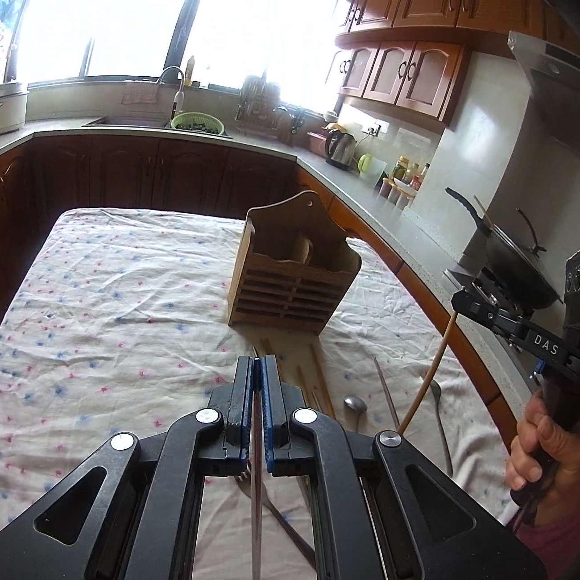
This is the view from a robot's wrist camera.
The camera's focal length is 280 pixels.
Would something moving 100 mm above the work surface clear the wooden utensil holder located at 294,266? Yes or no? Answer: No.
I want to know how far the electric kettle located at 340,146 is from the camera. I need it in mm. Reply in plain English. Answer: From the look of it, the electric kettle located at 340,146 is 1382 mm from the camera.
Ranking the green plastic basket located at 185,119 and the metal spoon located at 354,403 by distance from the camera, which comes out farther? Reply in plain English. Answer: From the camera's viewpoint, the farther of the green plastic basket located at 185,119 and the metal spoon located at 354,403 is the green plastic basket.
